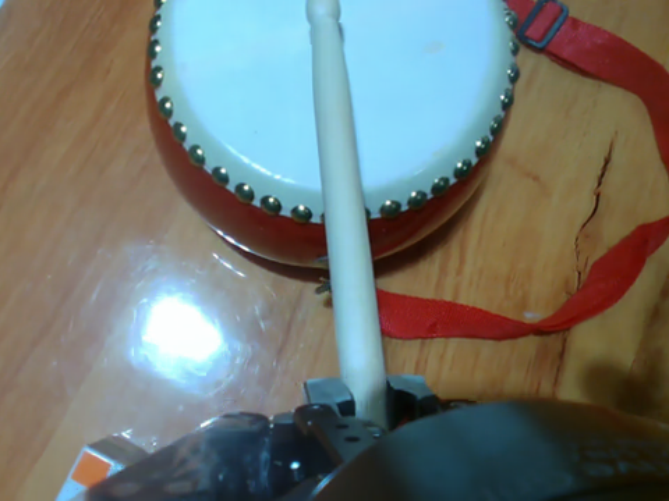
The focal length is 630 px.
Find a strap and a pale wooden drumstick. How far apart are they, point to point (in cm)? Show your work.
Strap: pixel (587, 49), depth ≈ 38.2 cm
Pale wooden drumstick: pixel (354, 305), depth ≈ 18.8 cm
Difference in the image plane ≈ 22.1 cm
Depth difference = 38.2 - 18.8 = 19.4 cm
Distance = sqrt(difference in the image plane^2 + depth difference^2) = sqrt(22.1^2 + 19.4^2) = 29.4 cm
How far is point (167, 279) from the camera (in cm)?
37.2
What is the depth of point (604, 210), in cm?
37.6
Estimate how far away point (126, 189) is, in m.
0.383
